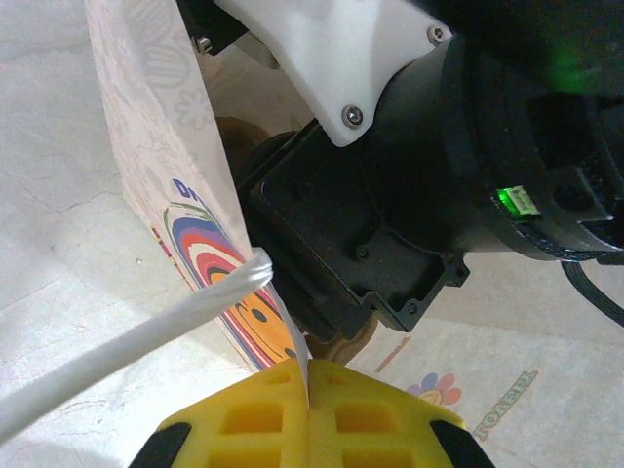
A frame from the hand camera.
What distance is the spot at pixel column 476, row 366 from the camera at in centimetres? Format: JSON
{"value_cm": 40.0}
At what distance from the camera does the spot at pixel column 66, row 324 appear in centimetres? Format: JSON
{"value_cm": 28.4}
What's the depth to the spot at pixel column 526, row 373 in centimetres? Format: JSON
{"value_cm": 42.1}
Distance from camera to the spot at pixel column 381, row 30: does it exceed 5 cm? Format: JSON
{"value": true}
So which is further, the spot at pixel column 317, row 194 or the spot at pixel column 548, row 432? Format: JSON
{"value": "spot at pixel column 548, row 432"}
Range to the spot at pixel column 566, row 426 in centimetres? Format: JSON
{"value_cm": 43.6}
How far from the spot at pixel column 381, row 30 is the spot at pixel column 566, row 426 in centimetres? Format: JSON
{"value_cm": 51.4}
